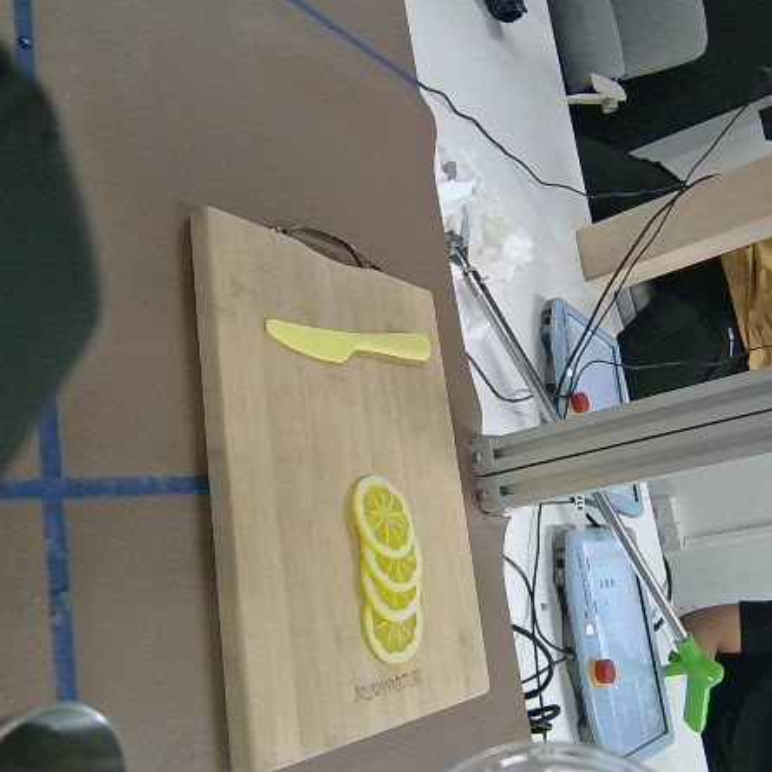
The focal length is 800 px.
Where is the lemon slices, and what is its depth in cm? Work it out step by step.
Pixel: (386, 568)
Endpoints: (380, 478), (398, 663)
Apparent span = √((398 − 380)² + (663 − 478)²) = 186 px
Real span ≈ 12.4 cm
Distance = focal length × real span / apparent span = 800 × 12.4 / 186 = 53.3 cm
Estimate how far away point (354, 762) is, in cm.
50.5
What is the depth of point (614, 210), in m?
1.613
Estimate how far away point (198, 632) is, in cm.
43.2
